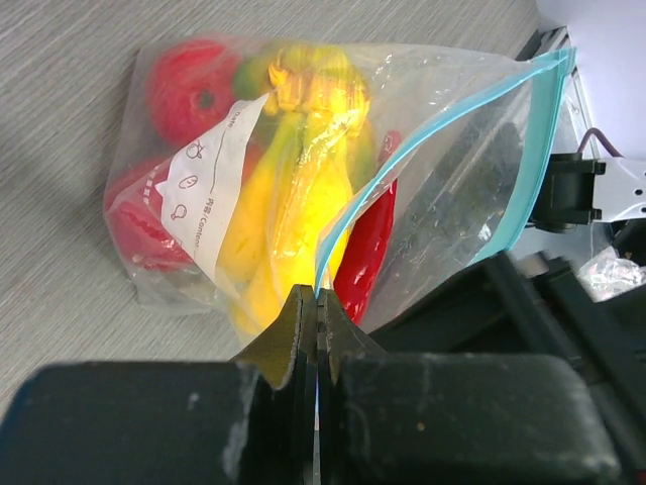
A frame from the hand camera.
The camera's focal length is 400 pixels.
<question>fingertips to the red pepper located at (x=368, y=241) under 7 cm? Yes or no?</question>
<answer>no</answer>
